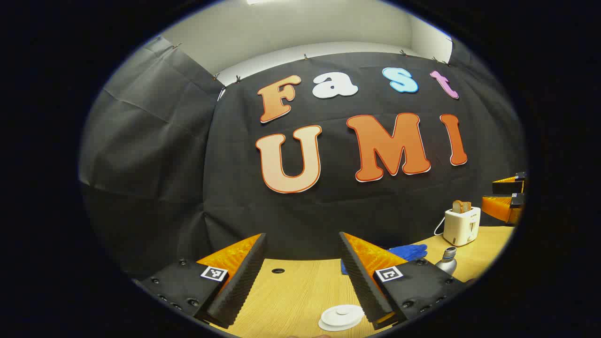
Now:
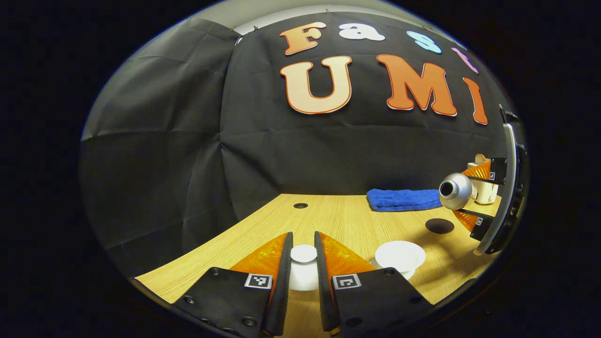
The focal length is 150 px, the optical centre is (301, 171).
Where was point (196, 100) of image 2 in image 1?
[179, 167]
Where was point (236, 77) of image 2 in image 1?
[216, 147]
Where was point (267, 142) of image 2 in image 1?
[246, 217]
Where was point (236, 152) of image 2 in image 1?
[218, 222]
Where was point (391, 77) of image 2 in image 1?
[360, 146]
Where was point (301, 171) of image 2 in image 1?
[279, 241]
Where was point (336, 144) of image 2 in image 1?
[309, 218]
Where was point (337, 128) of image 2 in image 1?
[308, 205]
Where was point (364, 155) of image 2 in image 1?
[335, 226]
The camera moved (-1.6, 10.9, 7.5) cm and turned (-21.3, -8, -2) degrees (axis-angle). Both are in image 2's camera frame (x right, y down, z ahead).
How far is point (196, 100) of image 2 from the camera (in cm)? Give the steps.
Match in image 1: (179, 167)
Lens distortion: too large to triangulate
Depth by eye ≈ 45.6 cm
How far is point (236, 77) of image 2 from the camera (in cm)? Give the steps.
Match in image 1: (216, 147)
Lens distortion: too large to triangulate
Depth by eye ≈ 49.3 cm
